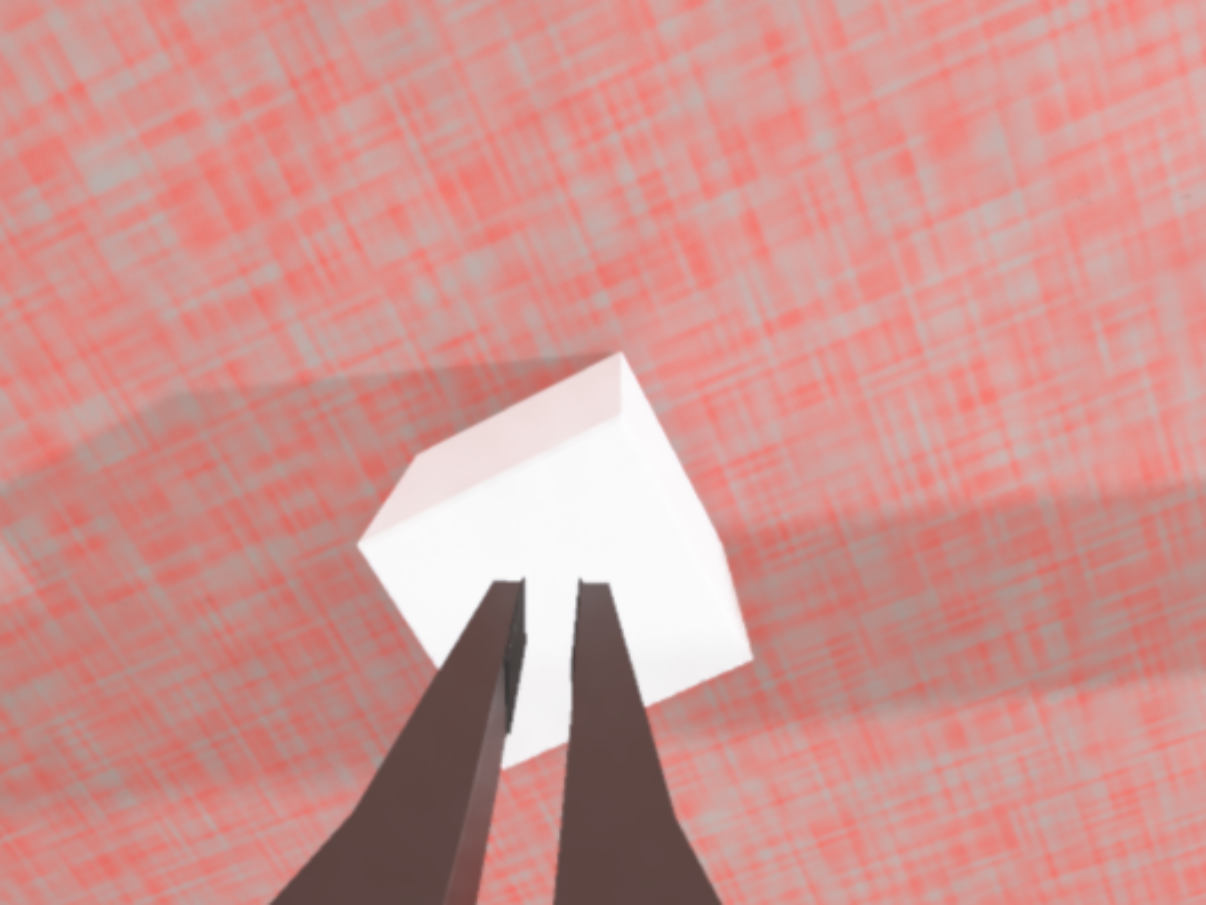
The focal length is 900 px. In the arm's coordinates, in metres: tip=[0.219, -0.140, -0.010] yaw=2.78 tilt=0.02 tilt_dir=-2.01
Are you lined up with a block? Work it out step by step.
Block: at (551, 526)
Spot straight below the gripper: (561, 548)
Error right in the picture ~ -0.002 m
Error up in the picture ~ 0.005 m
Picture right, in the arm's axes = (cos(yaw), sin(yaw)) = (cos(2.78), sin(2.78)) = (-0.935, 0.354)
Picture up, in the arm's axes = (-sin(yaw), cos(yaw)) = (-0.354, -0.935)
Move = error right * picture right + error up * picture up = -0.002 * (-0.935, 0.354) + 0.005 * (-0.354, -0.935) = (0.000, -0.005) m
New position = tip + move = (0.219, -0.140) + (0.000, -0.005) = (0.219, -0.145) m
Distance to move = sqrt(0.000**2 + (-0.005)**2) = 0.005 m
Lined up (within 0.02 m)? 0.005 < 0.02, so yes
